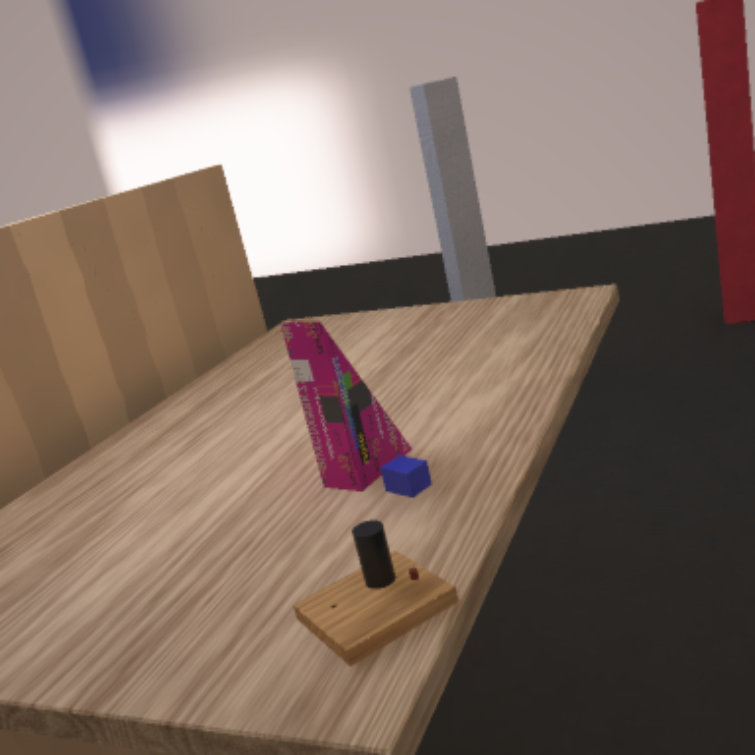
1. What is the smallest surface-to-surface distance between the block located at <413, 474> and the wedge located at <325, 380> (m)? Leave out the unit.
0.026
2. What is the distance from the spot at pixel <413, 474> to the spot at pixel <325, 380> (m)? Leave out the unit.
0.125
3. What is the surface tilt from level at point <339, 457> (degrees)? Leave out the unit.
90
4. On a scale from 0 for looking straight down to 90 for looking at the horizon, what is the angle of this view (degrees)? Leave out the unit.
72
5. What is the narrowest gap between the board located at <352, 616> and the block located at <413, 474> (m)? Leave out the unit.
0.114
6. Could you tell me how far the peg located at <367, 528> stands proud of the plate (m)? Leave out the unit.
0.046
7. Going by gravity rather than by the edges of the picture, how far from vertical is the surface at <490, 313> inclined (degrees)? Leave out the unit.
90
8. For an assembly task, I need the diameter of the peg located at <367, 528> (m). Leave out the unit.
0.025
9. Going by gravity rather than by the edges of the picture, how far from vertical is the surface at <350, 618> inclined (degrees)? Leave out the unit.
90
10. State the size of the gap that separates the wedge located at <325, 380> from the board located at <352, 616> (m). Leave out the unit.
0.153
